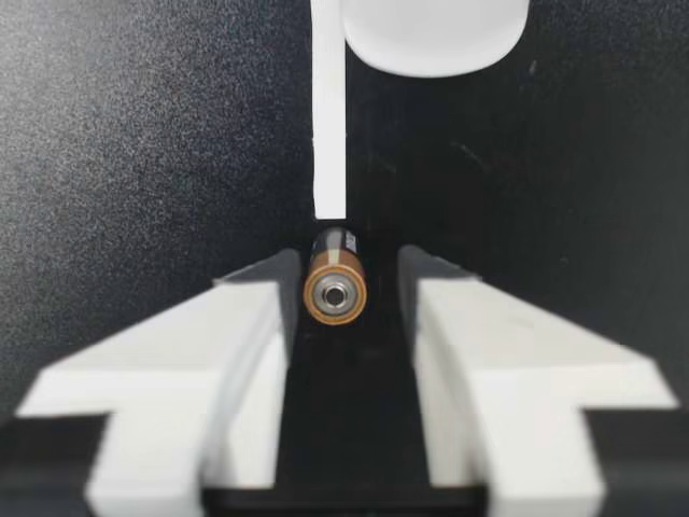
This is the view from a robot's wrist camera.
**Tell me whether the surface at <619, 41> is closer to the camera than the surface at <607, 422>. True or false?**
False.

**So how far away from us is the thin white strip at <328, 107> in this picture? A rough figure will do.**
It's 0.19 metres away.

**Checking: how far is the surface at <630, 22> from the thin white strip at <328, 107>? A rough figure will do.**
Roughly 0.08 metres in a straight line.

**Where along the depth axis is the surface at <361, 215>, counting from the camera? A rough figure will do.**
0.20 metres, roughly.

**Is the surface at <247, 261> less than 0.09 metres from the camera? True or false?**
False.

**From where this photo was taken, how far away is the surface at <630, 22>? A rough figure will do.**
0.18 metres, roughly.

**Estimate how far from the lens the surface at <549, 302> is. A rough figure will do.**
The depth is 0.20 metres.

